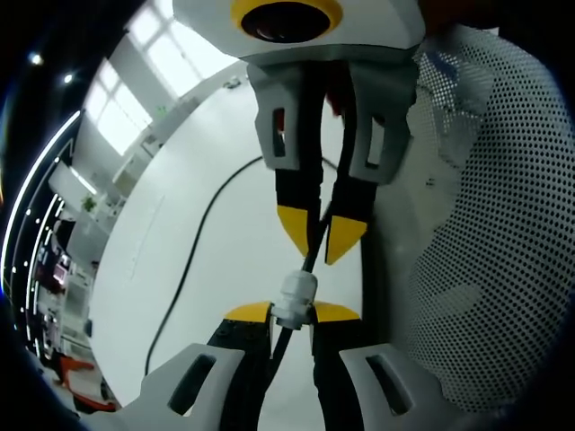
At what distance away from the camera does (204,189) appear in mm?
440

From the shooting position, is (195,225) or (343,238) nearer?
(343,238)

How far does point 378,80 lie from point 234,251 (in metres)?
0.288

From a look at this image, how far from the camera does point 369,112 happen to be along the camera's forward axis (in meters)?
0.068

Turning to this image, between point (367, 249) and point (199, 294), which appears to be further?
point (199, 294)

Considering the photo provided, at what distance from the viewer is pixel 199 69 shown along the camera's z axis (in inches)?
73.62

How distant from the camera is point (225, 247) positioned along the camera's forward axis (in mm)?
305

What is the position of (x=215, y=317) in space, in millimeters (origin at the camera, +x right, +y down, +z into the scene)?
(-112, 147, 239)

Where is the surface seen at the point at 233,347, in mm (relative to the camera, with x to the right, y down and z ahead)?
(-23, 53, 62)

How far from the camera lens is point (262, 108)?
0.091 metres

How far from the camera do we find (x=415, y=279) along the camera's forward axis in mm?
172

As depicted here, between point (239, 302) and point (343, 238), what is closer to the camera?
point (343, 238)

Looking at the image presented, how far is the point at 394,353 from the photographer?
51 mm

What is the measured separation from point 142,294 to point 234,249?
0.306 m

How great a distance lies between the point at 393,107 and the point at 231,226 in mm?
309

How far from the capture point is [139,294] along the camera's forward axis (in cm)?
33.6

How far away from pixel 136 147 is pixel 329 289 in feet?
11.787
